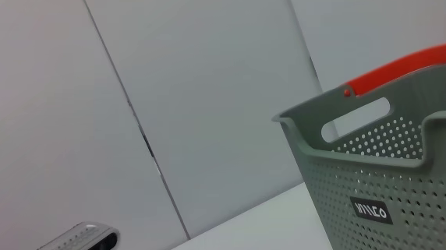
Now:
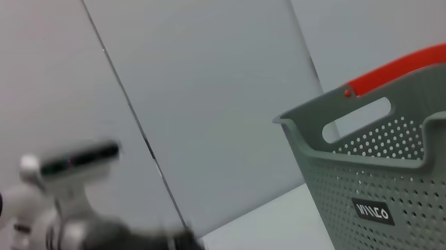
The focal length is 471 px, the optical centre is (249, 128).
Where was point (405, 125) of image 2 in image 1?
[403, 125]
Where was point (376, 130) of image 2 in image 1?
[375, 130]
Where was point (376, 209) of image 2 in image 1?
[374, 208]
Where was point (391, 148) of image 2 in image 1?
[389, 148]
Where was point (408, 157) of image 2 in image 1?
[407, 157]
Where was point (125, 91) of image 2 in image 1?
[125, 89]
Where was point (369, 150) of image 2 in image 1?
[368, 150]
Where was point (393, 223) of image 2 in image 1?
[391, 223]
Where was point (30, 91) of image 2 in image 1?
[30, 88]
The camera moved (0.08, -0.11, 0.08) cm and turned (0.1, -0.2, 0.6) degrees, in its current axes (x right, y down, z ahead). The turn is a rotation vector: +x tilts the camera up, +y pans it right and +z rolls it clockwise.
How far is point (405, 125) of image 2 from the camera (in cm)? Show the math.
Same point in image 1: (403, 125)
Lens distortion: small
Without the rotation = (403, 125) rotated by (-0.1, 0.2, -0.6) degrees = (405, 124)
Parallax in y = 124 − 125 = -1 px, too small to triangulate
Depth ≈ 64.8 cm
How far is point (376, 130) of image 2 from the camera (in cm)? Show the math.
Same point in image 1: (375, 130)
Lens distortion: small
Without the rotation = (375, 130) rotated by (-0.1, 0.2, -0.6) degrees = (377, 129)
Parallax in x = 377 − 376 = 1 px, too small to triangulate
Depth ≈ 63.9 cm
